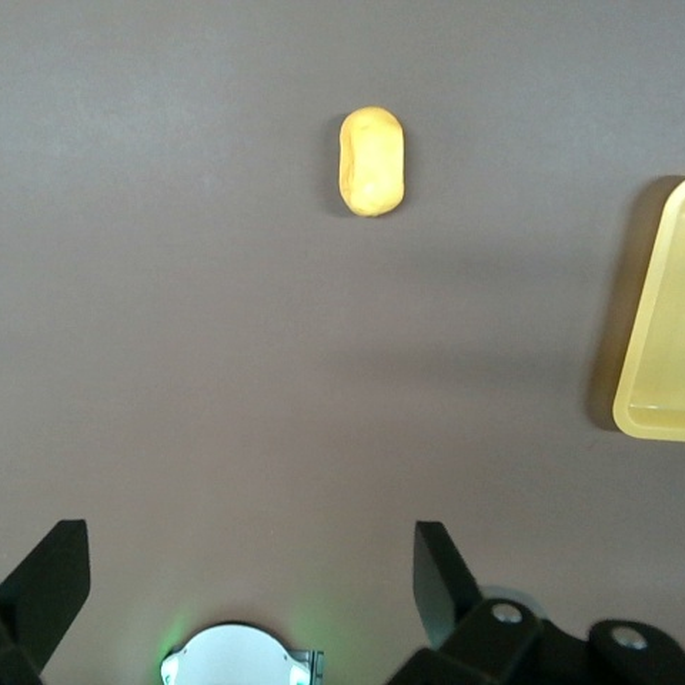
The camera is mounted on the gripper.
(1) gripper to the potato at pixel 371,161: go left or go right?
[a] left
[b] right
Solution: [b] right
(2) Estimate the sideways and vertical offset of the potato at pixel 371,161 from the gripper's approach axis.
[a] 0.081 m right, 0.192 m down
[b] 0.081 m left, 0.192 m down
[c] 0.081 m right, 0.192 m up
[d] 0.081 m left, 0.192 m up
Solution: [c] 0.081 m right, 0.192 m up
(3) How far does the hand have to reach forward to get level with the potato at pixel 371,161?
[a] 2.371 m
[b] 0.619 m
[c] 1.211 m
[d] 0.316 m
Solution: [d] 0.316 m
